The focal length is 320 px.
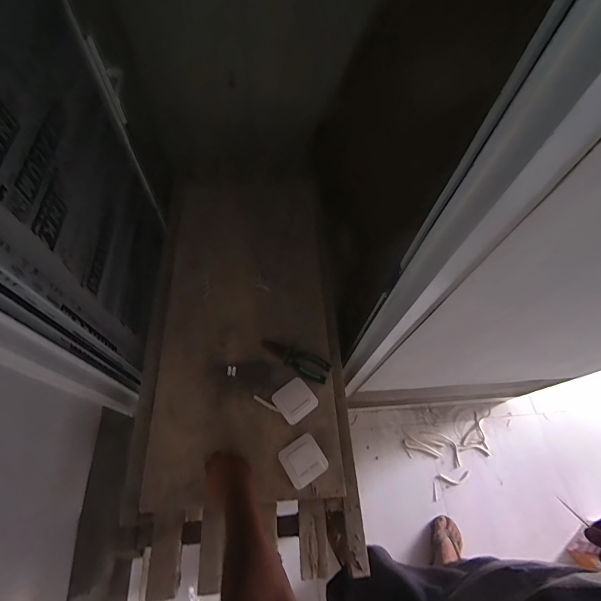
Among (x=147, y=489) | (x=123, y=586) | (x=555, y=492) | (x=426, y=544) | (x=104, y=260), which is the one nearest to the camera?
(x=147, y=489)

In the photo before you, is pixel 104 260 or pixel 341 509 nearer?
pixel 341 509

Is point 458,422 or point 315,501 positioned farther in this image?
point 458,422

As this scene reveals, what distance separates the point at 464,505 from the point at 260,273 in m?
1.13

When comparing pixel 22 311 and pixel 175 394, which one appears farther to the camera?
pixel 175 394

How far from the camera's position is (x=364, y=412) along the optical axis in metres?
1.31

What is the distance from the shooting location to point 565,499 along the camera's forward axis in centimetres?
122.8

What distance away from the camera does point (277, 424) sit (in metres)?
0.68

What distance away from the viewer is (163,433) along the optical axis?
2.151 ft

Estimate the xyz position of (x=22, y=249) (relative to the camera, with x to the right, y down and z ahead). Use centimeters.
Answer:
(-42.9, -7.9, 49.9)

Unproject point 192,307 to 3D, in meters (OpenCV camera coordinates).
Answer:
(-0.266, 0.018, 0.795)

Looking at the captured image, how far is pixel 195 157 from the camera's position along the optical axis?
989 millimetres

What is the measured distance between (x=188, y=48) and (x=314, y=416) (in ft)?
3.25

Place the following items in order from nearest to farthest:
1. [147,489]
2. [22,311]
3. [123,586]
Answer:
[22,311]
[147,489]
[123,586]

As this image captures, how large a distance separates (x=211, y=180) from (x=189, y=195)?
0.08m

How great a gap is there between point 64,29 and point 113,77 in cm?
13.8

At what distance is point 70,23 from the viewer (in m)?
0.65

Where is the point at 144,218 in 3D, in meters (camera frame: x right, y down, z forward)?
(-0.467, -0.244, 0.970)

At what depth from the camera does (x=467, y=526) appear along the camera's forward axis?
1.15 meters

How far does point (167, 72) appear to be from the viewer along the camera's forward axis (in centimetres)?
88.4

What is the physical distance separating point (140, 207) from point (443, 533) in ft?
4.73

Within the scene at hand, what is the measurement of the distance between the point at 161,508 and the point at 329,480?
1.069 ft

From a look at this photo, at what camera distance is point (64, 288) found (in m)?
0.59
